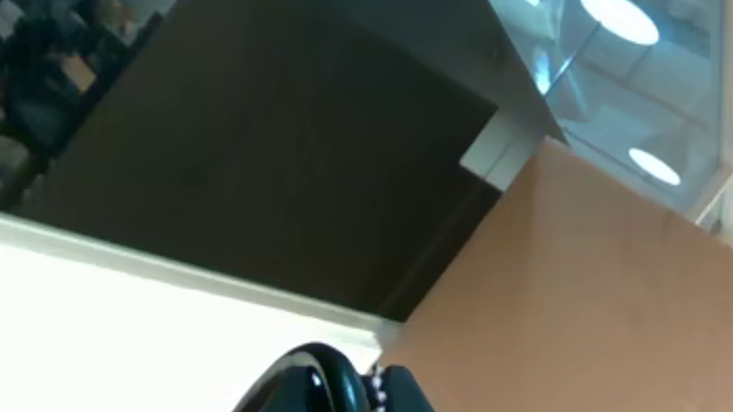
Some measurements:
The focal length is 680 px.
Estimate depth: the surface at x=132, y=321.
About 24.7 in.
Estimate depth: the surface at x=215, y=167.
About 25.2 in.
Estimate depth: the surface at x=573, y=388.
About 36.7 in.
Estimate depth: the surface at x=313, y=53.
About 25.6 in.
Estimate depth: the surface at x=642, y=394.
About 35.3 in.
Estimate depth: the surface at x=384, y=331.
About 42.0 in.
